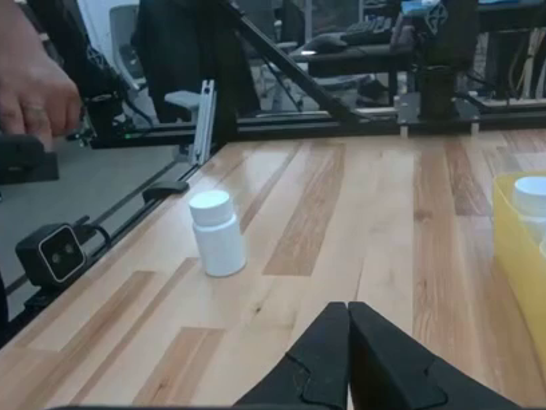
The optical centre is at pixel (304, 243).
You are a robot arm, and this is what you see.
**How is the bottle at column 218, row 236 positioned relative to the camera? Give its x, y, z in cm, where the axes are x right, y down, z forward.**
(-7.8, -0.6, 38.0)

